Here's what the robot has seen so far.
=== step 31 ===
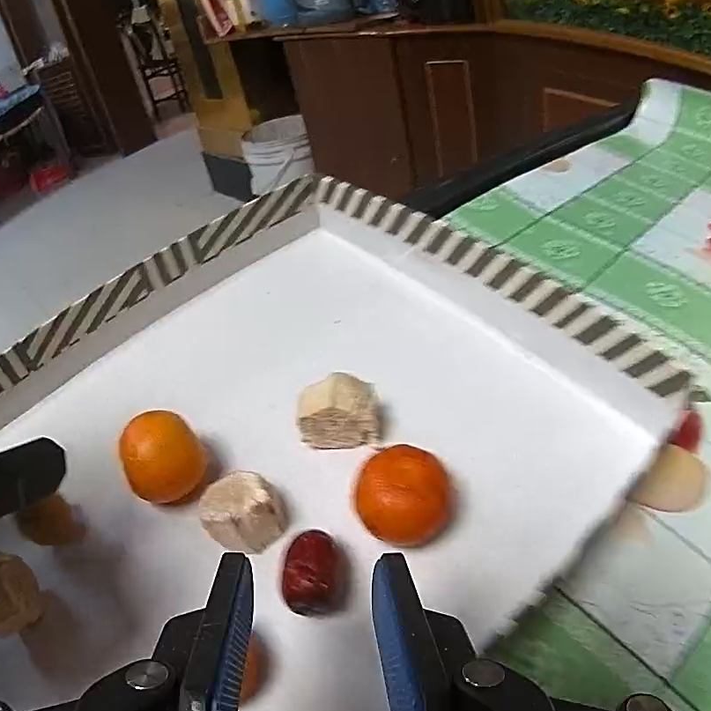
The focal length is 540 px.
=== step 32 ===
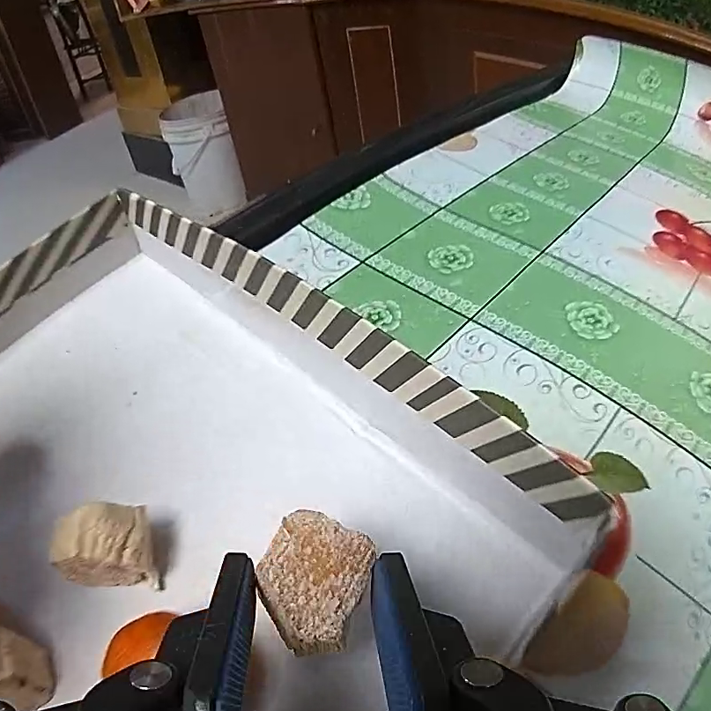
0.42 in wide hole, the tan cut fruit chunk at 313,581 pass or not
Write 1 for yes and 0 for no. 0
